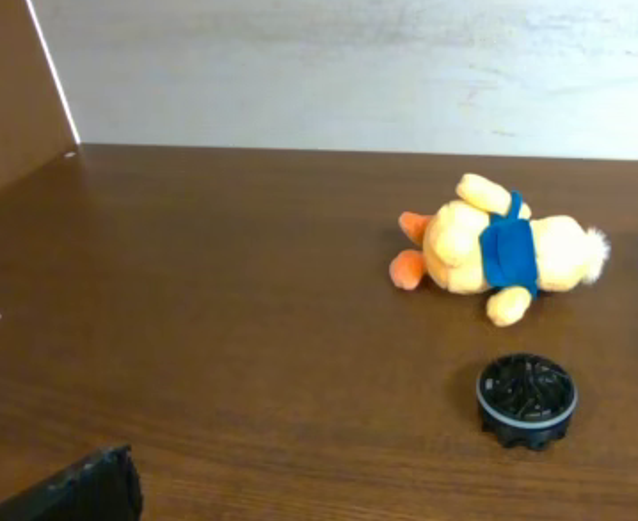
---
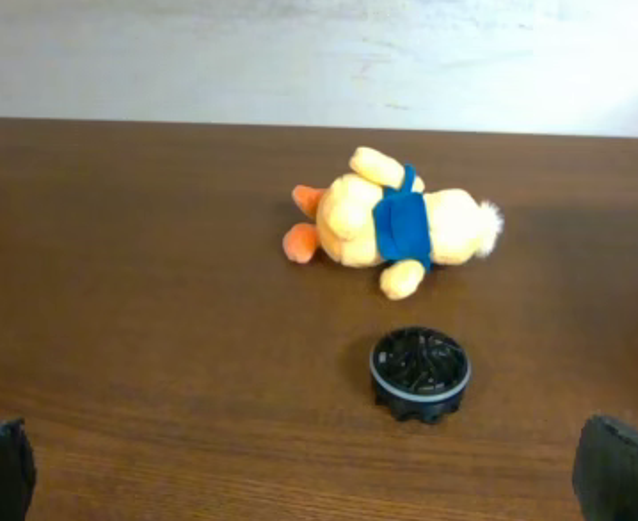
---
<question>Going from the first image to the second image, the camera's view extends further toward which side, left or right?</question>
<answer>Right.</answer>
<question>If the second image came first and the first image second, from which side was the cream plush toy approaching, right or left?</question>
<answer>Left.</answer>
